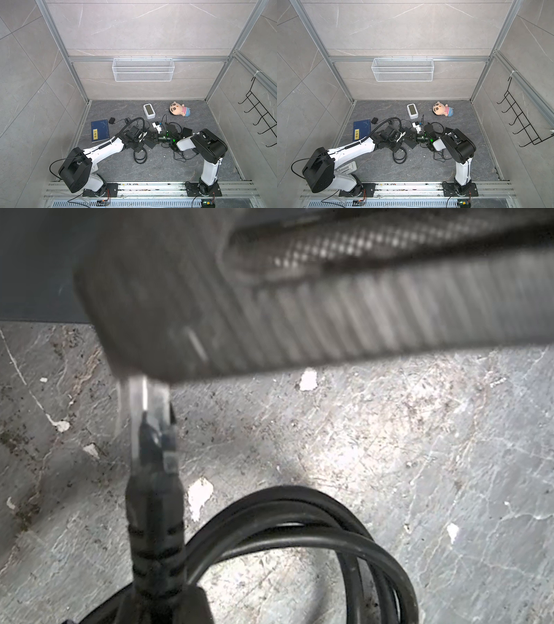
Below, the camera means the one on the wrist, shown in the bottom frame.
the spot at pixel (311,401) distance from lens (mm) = 175
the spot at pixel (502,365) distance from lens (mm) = 196
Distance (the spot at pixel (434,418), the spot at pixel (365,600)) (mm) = 62
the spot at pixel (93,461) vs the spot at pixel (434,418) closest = spot at pixel (93,461)
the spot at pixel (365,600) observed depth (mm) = 179
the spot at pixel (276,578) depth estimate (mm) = 179
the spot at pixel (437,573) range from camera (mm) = 198
